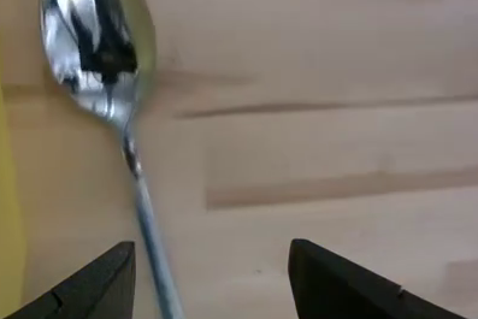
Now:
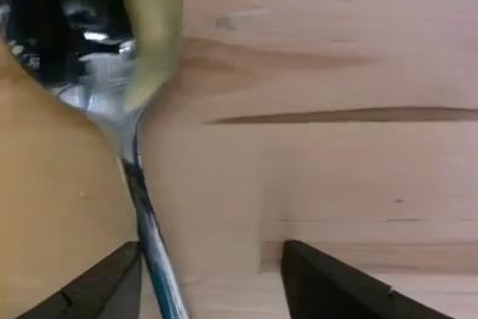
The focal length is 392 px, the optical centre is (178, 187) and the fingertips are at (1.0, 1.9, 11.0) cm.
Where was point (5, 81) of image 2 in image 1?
[42, 96]
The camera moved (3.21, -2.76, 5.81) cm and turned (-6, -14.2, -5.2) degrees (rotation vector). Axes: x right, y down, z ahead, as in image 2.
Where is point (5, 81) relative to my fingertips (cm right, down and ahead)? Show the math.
In image 1: (42, 96)
Lens distortion: small
With the camera's turn undone = (42, 96) rotated by (6, 14.2, 5.2) degrees = (152, 50)
Parallax in x = 152 - 5 = 147 px
Pixels from centre = 152 - 178 = -26 px
Depth = (focal length · move right - pixels from centre · move ahead) / parallax = (392 · 3.21 - (-26) · 5.81) / 147 = (1258.32 - (-151.06)) / 147 = 1409.38 / 147 = 9.6 cm
Right of the camera = (x - centre x) · depth / focal length = (5 - 178) · 9.6 / 392 = -4.2 cm
Down from the camera = (y - centre y) · depth / focal length = (81 - 187) · 9.6 / 392 = -2.6 cm
Offset = (right, down, depth) - fingertips = (-4.2, -2.6, 9.6) - (1.0, 1.9, 11.0) = (-5.2, -4.5, -1.4) cm
Between the fingers? no
